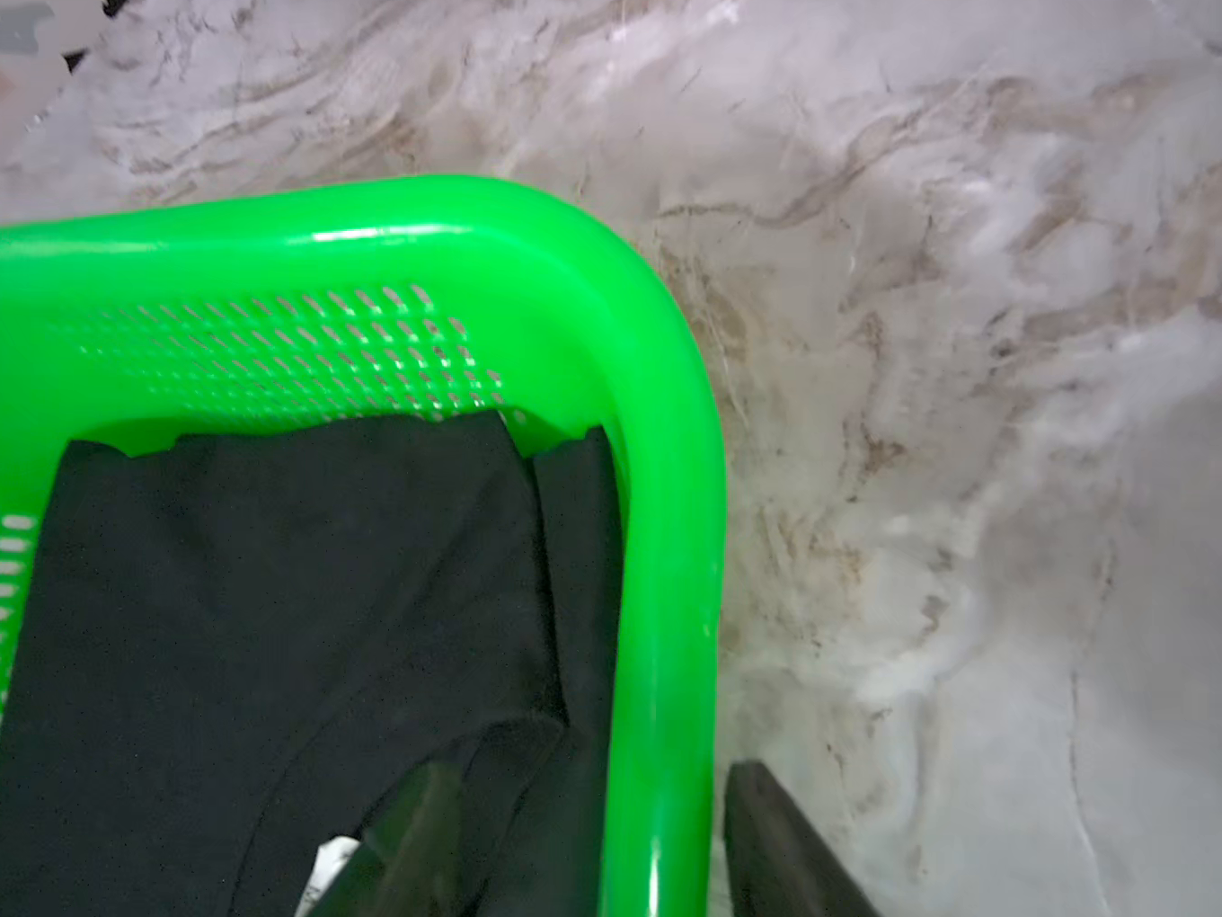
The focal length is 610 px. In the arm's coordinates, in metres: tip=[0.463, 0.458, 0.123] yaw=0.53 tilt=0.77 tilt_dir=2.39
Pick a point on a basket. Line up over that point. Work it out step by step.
Basket: pixel (429, 298)
Where the gripper would land: (604, 787)
Offset right in the picture ≈ -0.047 m
Offset up in the picture ≈ 0.096 m
Picture right, in the arm's axes = (cos(yaw), sin(yaw)) = (cos(0.53), sin(0.53)) = (0.863, 0.506)
Picture up, in the arm's axes = (-sin(yaw), cos(yaw)) = (-0.506, 0.863)
Move = offset right × picture right + offset up × picture up = -0.047 × (0.863, 0.506) + 0.096 × (-0.506, 0.863) = (-0.089, 0.059) m
Target = tip + move = (0.463, 0.458) + (-0.089, 0.059) = (0.374, 0.517) m
Distance to move = √((-0.089)² + 0.059²) = 0.107 m
Lined up already (within 0.02 m)? 0.107 ≥ 0.02, so no
